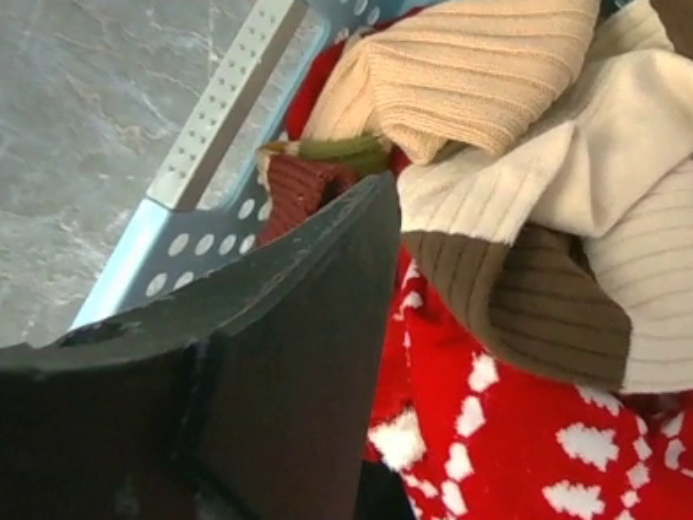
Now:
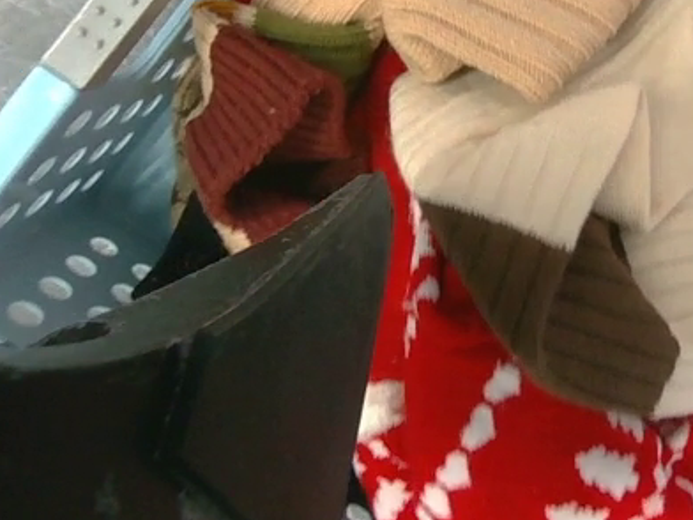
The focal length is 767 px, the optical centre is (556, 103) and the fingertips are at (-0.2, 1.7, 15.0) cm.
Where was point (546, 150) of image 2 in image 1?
[494, 182]
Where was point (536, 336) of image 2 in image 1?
[486, 315]
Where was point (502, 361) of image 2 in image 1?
[477, 352]
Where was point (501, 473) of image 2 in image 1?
[496, 458]
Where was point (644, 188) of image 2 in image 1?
[586, 201]
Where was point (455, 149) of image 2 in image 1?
[429, 196]
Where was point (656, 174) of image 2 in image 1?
[599, 190]
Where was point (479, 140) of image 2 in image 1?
[449, 187]
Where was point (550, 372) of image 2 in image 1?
[509, 349]
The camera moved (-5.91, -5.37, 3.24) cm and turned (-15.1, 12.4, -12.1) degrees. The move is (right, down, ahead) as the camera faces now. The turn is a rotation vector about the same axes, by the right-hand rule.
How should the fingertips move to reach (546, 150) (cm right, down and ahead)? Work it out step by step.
Match in image 1: (494, 182)
Lens distortion: small
Corrected for the turn = (494, 182) rotated by (15.1, -12.4, 12.1) degrees = (326, -56)
Parallax in x = 326 - 546 = -220 px
Pixels from centre = 326 - 556 = -230 px
Depth = (focal length × move right - pixels from centre × move ahead) / parallax = (767 × (-5.91) - (-230) × 3.24) / (-220) = (-4532.97 - (-745.2)) / (-220) = -3787.77 / (-220) = 17.2 cm
Right of the camera = (x - centre x) × depth / focal length = (546 - 556) × 17.2 / 767 = -0.2 cm
Down from the camera = (y - centre y) × depth / focal length = (150 - 103) × 17.2 / 767 = 1.1 cm
Offset = (right, down, depth) - fingertips = (-0.2, 1.1, 17.2) - (-0.2, 1.7, 15.0) = (0.0, -0.6, 2.2) cm
Between the fingers? no
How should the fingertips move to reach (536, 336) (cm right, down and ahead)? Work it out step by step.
Match in image 1: (486, 315)
Lens distortion: small
Corrected for the turn = (486, 315) rotated by (15.1, -12.4, 12.1) degrees = (295, 76)
Parallax in y = 76 - 336 = -260 px
Pixels from centre = 76 - 103 = -27 px
Depth = (focal length × move down - pixels from centre × move ahead) / parallax = (767 × (-5.37) - (-27) × 3.24) / (-260) = (-4118.79 - (-87.48)) / (-260) = -4031.31 / (-260) = 15.5 cm
Right of the camera = (x - centre x) × depth / focal length = (536 - 556) × 15.5 / 767 = -0.4 cm
Down from the camera = (y - centre y) × depth / focal length = (336 - 103) × 15.5 / 767 = 4.7 cm
Offset = (right, down, depth) - fingertips = (-0.4, 4.7, 15.5) - (-0.2, 1.7, 15.0) = (-0.2, 3.0, 0.5) cm
Between the fingers? no
